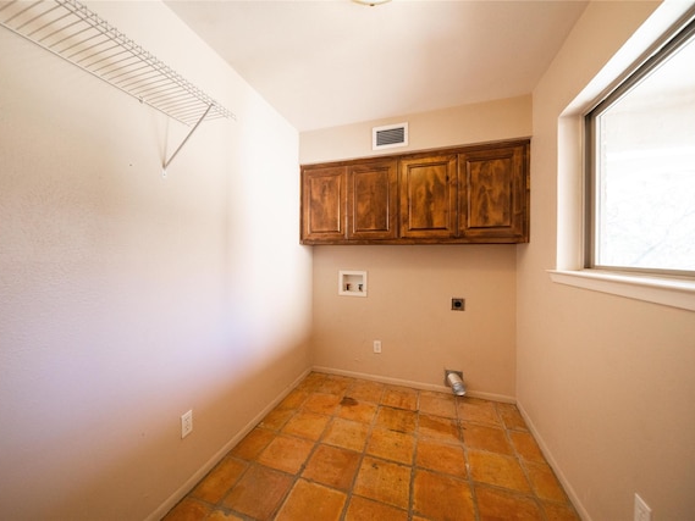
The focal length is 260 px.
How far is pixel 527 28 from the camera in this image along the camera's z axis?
1484 mm

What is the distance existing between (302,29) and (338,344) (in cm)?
257

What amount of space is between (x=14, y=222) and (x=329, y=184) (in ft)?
6.81

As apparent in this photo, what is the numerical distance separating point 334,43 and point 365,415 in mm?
2584

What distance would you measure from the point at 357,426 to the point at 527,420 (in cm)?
128

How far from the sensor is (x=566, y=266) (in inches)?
65.2

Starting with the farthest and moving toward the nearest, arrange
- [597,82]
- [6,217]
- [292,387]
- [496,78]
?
[292,387] → [496,78] → [597,82] → [6,217]

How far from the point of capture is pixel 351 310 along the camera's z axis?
274cm

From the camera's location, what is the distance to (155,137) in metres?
1.19

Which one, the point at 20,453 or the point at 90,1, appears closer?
the point at 20,453

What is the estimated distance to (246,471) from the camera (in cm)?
151

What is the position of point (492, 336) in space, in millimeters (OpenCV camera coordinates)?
(1267, 672, 2394)

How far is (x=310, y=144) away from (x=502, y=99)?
166cm

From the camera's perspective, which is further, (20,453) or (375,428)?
(375,428)

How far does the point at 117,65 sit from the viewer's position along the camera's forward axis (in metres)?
1.04

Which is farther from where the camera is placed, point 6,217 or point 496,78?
point 496,78

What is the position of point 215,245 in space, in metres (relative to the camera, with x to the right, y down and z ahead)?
(-0.83, -0.09, 1.57)

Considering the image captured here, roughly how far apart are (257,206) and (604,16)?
2096mm

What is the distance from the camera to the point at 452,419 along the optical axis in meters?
2.09

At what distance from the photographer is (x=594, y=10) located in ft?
4.30

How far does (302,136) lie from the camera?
8.58 feet

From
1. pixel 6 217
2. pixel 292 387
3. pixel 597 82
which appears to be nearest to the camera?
pixel 6 217

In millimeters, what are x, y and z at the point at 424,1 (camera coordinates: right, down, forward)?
(368, -1272, 1310)
